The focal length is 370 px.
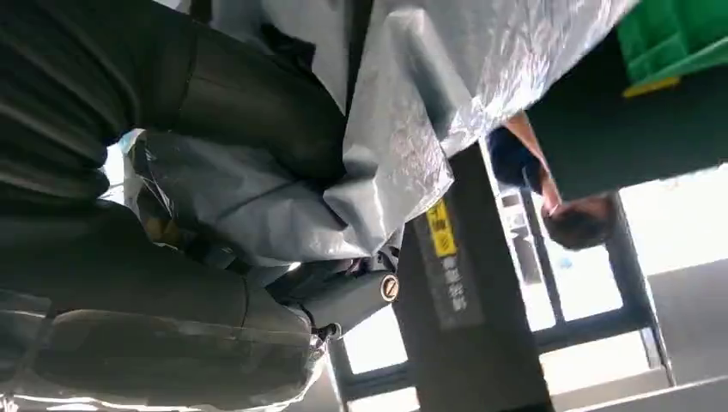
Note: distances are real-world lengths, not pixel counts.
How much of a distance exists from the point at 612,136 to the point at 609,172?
0.052 meters

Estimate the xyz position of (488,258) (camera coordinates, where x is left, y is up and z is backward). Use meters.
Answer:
(-0.140, -0.056, -0.417)

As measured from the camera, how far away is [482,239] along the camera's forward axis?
1.366 ft

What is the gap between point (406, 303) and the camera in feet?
1.401

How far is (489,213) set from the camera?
41.4 cm

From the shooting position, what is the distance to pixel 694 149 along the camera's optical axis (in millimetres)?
498

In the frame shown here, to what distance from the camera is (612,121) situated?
514mm

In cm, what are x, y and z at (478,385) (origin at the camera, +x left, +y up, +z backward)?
(-13.1, -20.3, -42.3)

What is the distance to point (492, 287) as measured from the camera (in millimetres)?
418

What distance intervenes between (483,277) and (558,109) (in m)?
0.283

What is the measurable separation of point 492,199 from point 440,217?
6.0 cm

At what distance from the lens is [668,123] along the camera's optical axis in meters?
0.504

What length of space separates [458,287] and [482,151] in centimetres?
15.5

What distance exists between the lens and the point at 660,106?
506 mm

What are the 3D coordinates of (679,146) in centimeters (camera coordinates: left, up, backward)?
(-43.0, 8.5, -50.2)

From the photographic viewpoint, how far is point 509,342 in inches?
16.46
